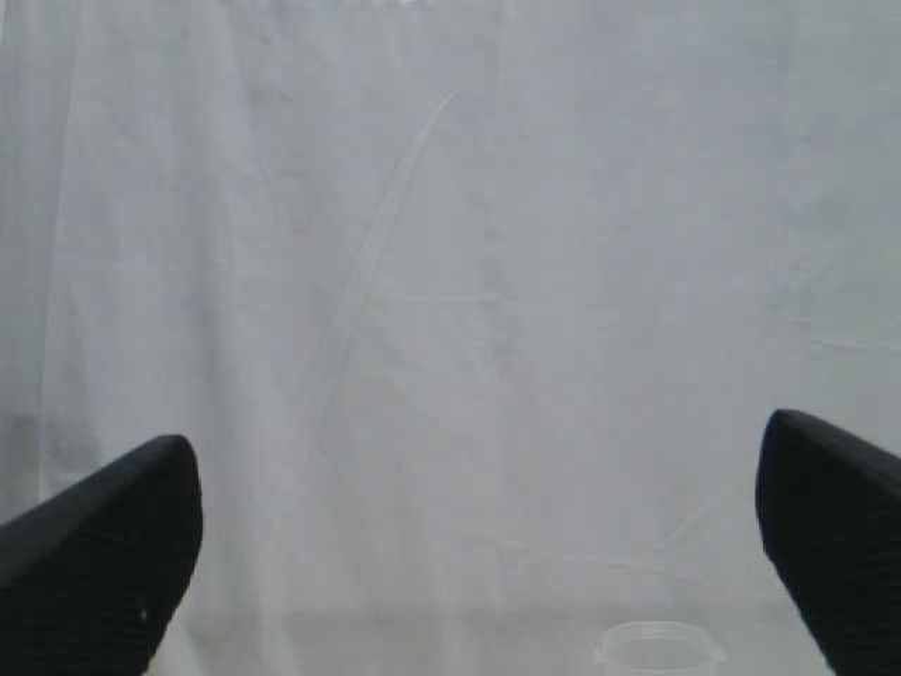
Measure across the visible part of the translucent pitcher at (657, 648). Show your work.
Physical span ~ 8.6 cm
Opposite edges: (599, 648), (718, 648)
Span in pixels = 718 - 599 = 119 px
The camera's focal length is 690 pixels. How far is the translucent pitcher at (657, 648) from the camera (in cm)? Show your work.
Depth = focal length * physical span / span in pixels = 690 * 8.6 / 119 = 49.9 cm
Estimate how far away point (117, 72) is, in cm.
85.9
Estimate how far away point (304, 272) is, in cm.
79.4
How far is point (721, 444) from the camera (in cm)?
68.1
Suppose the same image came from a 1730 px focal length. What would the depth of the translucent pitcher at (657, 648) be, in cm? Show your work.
Depth = focal length * physical span / span in pixels = 1730 * 8.6 / 119 = 125.0 cm
